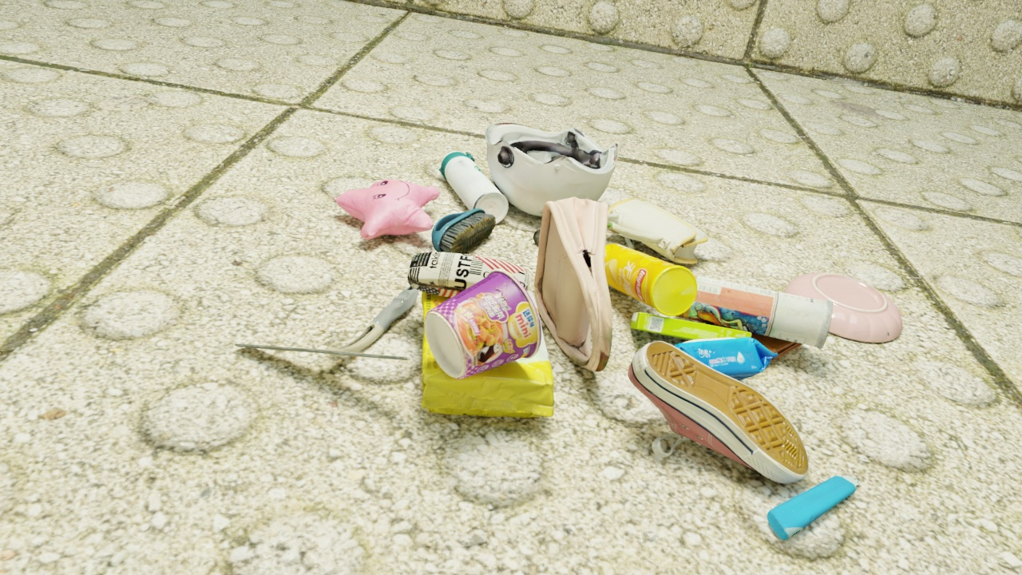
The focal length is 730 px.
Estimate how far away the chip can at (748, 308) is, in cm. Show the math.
Edge pixels: (695, 297), (829, 327)
Real size across the view ≈ 20.1 cm
Size in pixels = √((829 − 695)² + (327 − 297)²) = 137 px
Distance from the camera = focal length × real size / size in pixels = 730 × 20.1 / 137 = 107.1 cm
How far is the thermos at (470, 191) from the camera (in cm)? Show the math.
Edge pixels: (446, 155), (501, 221)
Real size across the view ≈ 16.3 cm
Size in pixels = √((501 − 446)² + (221 − 155)²) = 86 px
Distance from the camera = focal length × real size / size in pixels = 730 × 16.3 / 86 = 138.4 cm
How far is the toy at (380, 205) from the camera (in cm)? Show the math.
Edge pixels: (336, 202), (438, 190)
Real size across the view ≈ 17.6 cm
Size in pixels = √((438 − 336)² + (202 − 190)²) = 103 px
Distance from the camera = focal length × real size / size in pixels = 730 × 17.6 / 103 = 124.7 cm
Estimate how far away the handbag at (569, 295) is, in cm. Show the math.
Edge pixels: (571, 197), (580, 366)
Real size across the view ≈ 22.9 cm
Size in pixels = √((580 − 571)² + (366 − 197)²) = 169 px
Distance from the camera = focal length × real size / size in pixels = 730 × 22.9 / 169 = 98.9 cm
